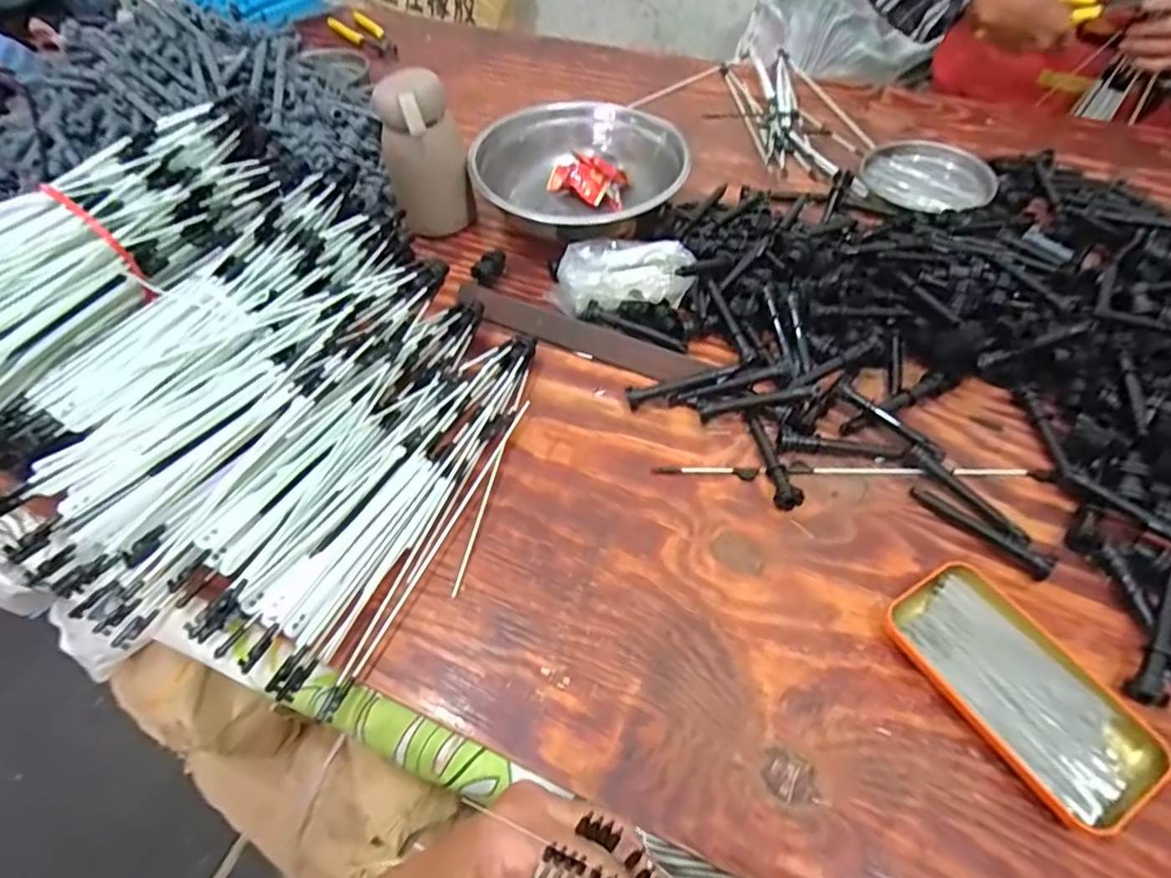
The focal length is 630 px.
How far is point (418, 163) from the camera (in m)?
0.59
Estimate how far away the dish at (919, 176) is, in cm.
67.7
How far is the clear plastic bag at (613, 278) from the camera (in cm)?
57.0
